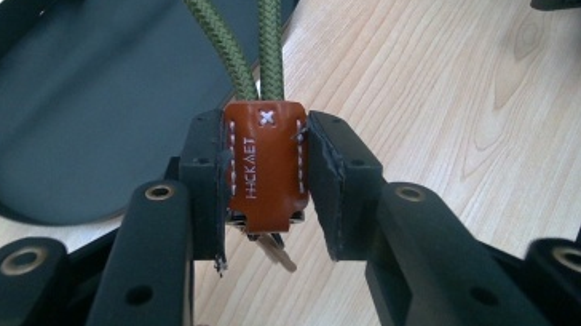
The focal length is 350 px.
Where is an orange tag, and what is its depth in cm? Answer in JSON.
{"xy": [265, 141], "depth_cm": 9.9}
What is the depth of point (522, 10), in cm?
32.0
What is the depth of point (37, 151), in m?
0.236
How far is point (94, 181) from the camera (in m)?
0.237
